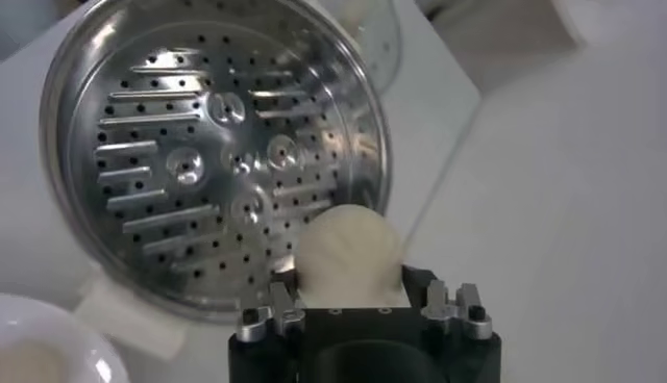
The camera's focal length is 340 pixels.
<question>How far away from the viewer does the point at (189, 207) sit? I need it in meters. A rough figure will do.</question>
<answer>0.33 meters.</answer>
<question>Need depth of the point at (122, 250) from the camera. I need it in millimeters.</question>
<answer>302 millimeters.</answer>
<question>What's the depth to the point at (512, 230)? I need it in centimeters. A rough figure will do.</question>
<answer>54 centimeters.</answer>
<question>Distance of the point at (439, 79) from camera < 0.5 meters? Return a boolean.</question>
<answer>False</answer>
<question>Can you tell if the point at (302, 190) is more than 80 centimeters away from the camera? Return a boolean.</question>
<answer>False</answer>
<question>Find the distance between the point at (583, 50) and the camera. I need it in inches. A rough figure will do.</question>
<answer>27 inches.</answer>
